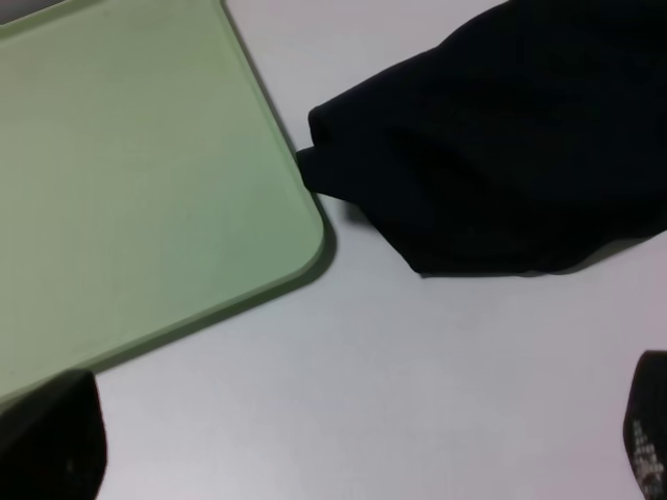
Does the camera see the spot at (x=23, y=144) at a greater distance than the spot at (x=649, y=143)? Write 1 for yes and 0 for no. 1
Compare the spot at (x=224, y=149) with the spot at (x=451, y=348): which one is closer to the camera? spot at (x=451, y=348)
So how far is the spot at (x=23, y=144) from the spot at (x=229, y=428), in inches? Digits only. 11.5
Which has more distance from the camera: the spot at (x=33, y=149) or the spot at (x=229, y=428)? spot at (x=33, y=149)
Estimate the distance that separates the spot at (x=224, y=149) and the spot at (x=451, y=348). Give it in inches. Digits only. 8.6
